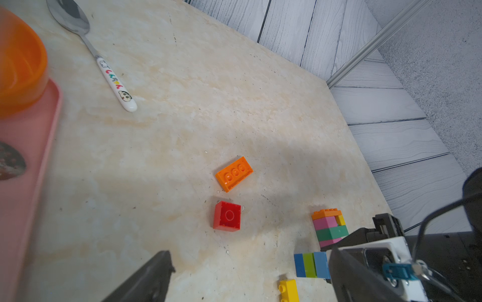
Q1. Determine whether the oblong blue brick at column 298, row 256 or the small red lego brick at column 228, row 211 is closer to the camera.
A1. small red lego brick

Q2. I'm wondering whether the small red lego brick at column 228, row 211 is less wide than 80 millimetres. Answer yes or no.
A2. yes

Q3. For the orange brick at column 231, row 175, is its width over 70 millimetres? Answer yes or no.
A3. no

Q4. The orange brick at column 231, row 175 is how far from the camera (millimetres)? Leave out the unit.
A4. 265

